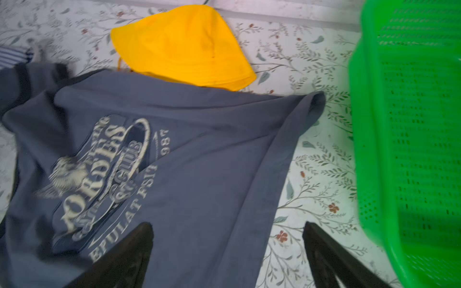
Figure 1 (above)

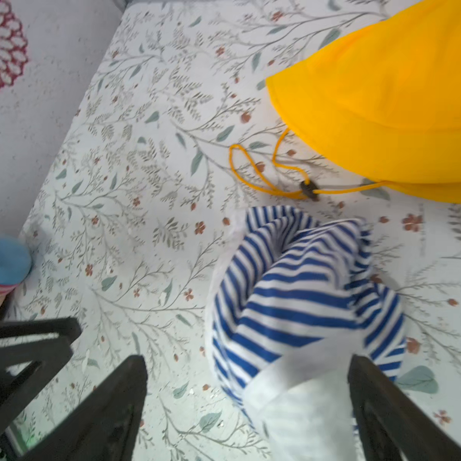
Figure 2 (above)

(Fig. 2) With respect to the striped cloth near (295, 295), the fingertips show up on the left side of the frame.
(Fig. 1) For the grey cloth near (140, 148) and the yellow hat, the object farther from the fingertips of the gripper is the yellow hat.
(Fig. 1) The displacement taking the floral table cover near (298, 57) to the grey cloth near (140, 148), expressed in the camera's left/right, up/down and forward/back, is 0.306 meters left, 0.169 meters down and 0.017 meters back.
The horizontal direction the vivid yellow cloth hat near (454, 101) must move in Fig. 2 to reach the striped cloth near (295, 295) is left.
